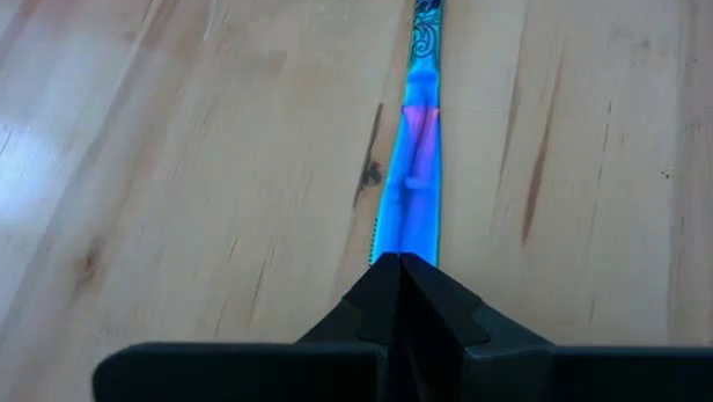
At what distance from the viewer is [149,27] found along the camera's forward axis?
0.582 ft

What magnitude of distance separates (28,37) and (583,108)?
0.27m

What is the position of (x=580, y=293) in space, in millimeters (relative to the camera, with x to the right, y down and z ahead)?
(60, 25, 100)

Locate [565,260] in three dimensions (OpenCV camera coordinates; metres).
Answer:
(0.058, 0.016, 0.104)

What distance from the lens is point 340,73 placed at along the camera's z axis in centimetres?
14.2

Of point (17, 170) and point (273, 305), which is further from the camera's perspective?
point (17, 170)

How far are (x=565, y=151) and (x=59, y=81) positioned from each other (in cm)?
22.5

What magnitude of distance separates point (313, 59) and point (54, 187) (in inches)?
4.98

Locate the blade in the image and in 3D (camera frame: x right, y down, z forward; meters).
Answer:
[412,168], at (0.018, -0.010, 0.120)

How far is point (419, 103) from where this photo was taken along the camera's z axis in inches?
5.00

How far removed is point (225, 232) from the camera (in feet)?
0.44

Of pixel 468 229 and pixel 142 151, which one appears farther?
pixel 142 151

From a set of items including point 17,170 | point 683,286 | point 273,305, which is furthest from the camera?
point 17,170

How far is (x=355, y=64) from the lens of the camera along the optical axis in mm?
141

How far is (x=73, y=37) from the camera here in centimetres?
19.0

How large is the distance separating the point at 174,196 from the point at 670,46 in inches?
6.87

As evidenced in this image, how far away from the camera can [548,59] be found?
0.12 m

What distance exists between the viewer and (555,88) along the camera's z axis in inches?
4.67
